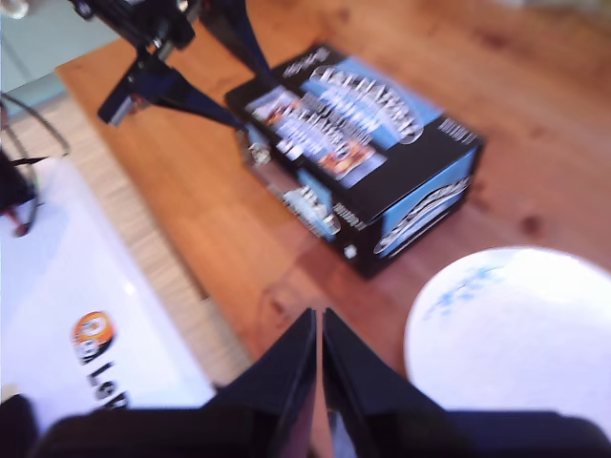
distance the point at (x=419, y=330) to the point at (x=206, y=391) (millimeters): 184
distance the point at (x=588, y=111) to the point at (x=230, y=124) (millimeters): 442
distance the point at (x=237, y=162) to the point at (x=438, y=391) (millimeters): 347
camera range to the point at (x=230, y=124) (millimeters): 355
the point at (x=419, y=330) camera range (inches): 14
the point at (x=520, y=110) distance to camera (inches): 21
